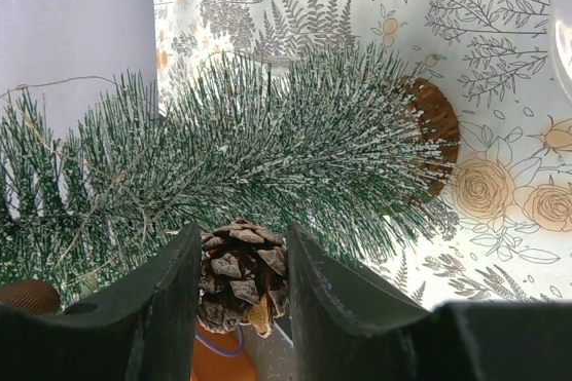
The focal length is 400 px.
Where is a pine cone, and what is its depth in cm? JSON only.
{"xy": [244, 286], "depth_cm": 13.2}
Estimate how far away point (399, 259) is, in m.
0.32
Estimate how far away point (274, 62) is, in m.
0.42
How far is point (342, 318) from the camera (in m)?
0.06
